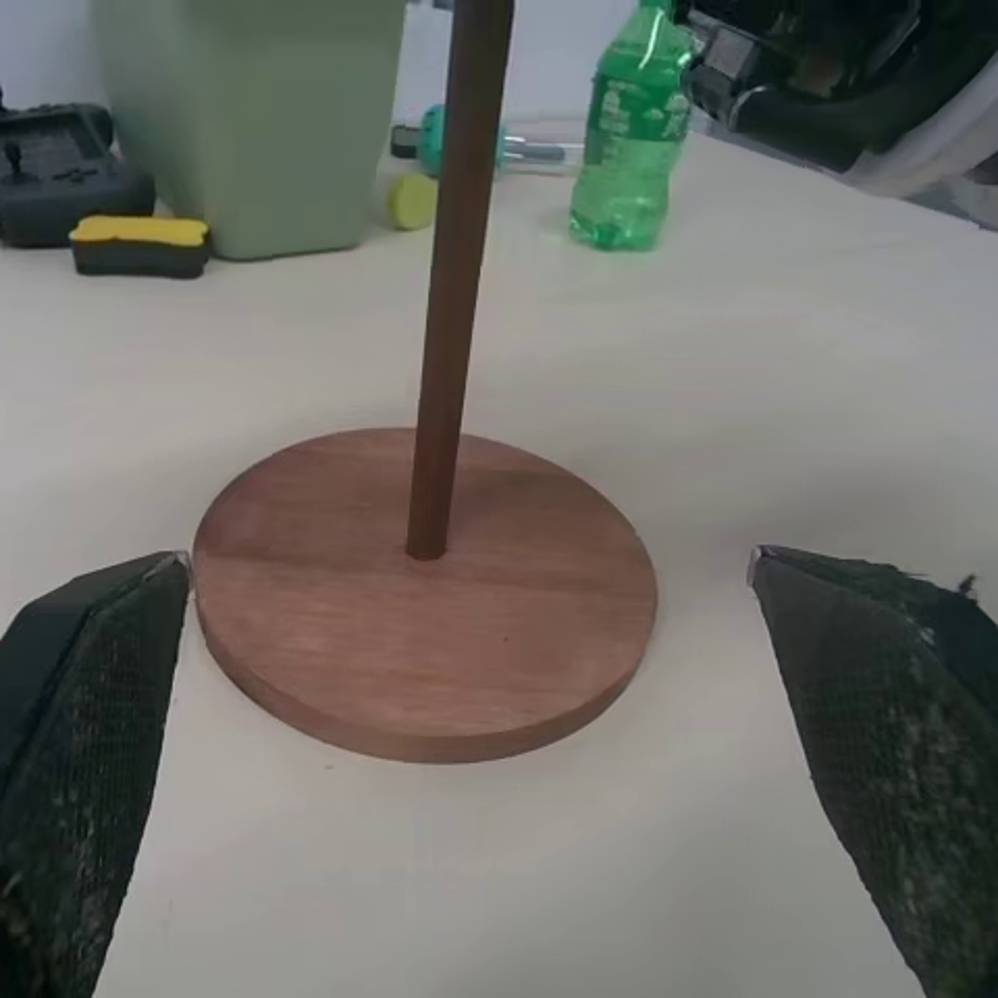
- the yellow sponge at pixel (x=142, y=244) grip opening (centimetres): 3
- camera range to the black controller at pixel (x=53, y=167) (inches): 19
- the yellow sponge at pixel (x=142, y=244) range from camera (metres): 0.43
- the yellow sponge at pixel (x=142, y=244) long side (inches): 3
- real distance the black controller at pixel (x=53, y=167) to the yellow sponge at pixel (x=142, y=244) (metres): 0.10
